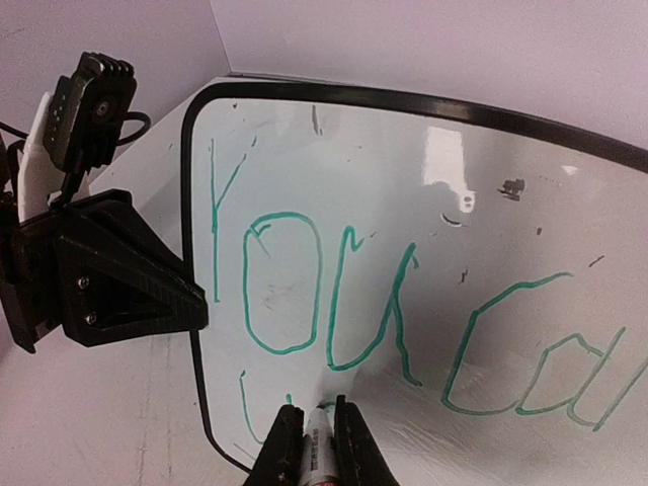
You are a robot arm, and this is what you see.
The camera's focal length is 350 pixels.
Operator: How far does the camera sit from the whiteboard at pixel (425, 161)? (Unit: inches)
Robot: 3 in
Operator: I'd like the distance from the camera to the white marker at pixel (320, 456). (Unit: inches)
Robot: 3 in
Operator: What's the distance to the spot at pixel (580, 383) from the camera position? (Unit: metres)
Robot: 0.08 m
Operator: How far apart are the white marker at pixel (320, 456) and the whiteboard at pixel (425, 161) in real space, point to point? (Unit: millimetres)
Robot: 78 mm
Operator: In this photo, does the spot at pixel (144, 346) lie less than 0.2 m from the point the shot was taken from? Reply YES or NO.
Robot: NO
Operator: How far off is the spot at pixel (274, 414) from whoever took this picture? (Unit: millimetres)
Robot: 149 mm
